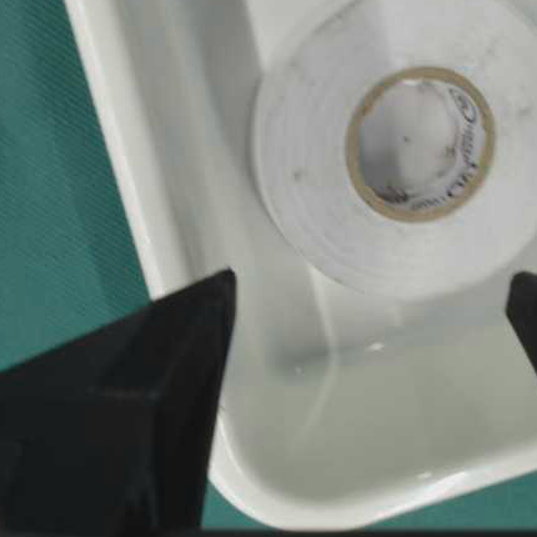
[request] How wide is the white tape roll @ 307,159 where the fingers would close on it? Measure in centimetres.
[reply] 7.7
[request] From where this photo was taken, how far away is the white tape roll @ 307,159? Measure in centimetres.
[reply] 18.9
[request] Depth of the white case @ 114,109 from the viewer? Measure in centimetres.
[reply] 15.9
